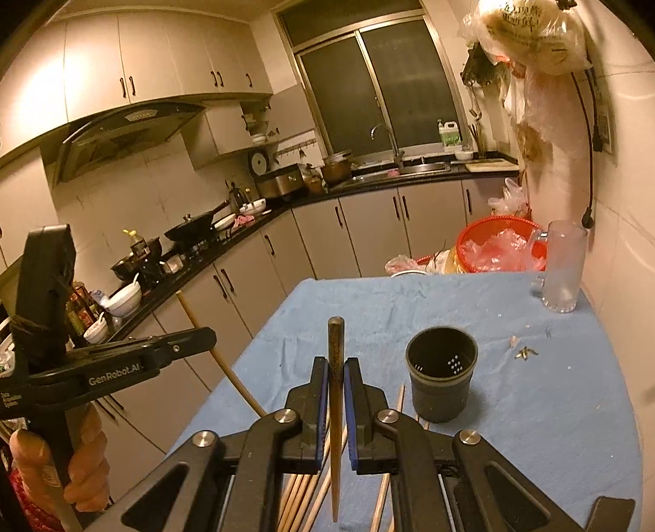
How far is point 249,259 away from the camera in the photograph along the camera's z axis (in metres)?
1.375

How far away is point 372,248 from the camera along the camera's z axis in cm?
166.5

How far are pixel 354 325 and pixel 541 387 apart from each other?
1.147 feet

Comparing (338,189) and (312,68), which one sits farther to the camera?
(312,68)

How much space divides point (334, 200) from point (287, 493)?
1523mm

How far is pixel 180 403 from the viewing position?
890 millimetres

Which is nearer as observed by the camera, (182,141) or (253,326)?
(253,326)

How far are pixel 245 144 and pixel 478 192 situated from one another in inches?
60.58

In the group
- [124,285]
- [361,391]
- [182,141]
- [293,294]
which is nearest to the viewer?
[361,391]

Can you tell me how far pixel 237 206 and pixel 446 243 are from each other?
142.9 cm

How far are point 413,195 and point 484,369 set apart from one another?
4.016ft

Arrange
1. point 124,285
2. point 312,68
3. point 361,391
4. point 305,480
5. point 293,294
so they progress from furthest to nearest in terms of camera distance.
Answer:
1. point 312,68
2. point 124,285
3. point 293,294
4. point 305,480
5. point 361,391

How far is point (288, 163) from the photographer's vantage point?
7.028 feet

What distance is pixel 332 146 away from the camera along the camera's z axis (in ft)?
6.738

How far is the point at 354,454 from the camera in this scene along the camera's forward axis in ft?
0.204

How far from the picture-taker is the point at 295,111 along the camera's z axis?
6.189ft

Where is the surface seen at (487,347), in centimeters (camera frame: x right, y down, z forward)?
(24.7, 11.9, 34.1)

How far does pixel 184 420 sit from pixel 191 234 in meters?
0.951

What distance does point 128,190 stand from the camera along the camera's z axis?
46.78 inches

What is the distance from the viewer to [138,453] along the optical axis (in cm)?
64.3

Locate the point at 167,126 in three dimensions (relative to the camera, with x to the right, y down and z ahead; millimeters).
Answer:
(-892, -812, 1142)

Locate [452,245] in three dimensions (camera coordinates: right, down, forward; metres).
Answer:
(0.725, -0.134, 1.422)
